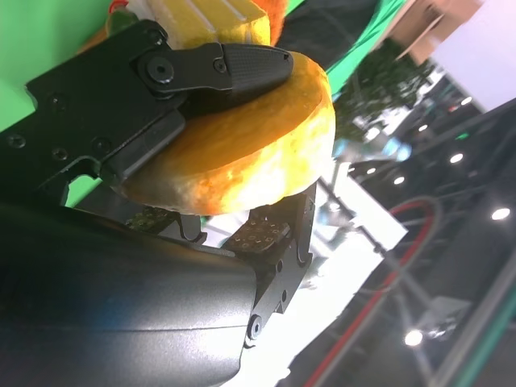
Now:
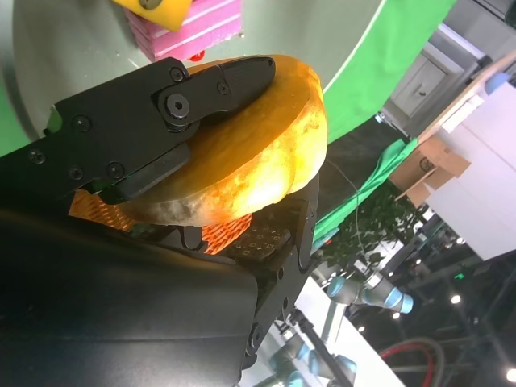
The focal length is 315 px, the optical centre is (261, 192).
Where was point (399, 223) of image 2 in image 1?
[404, 88]
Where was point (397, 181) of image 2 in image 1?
[400, 36]
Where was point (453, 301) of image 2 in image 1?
[455, 159]
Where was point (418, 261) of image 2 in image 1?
[424, 127]
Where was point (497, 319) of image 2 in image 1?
[494, 170]
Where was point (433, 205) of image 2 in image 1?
[439, 63]
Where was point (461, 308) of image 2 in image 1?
[462, 165]
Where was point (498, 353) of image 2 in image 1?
[490, 198]
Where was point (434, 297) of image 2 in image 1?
[437, 159]
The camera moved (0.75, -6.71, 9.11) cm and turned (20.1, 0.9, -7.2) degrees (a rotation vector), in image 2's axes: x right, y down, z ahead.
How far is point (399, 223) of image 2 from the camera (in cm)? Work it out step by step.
In image 1: (404, 88)
Lens distortion: small
With the camera's turn undone = (404, 88) rotated by (-20.1, -0.9, 7.2) degrees = (397, 219)
Parallax in y = 219 - 223 = -4 px, too small to triangulate
Estimated depth ≈ 488.7 cm
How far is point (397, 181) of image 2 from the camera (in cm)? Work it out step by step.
In image 1: (400, 36)
Lens distortion: small
With the camera's turn undone = (400, 36) rotated by (-20.1, -0.9, 7.2) degrees = (392, 174)
Parallax in y = 174 - 181 = -7 px, too small to triangulate
Estimated depth ≈ 249.6 cm
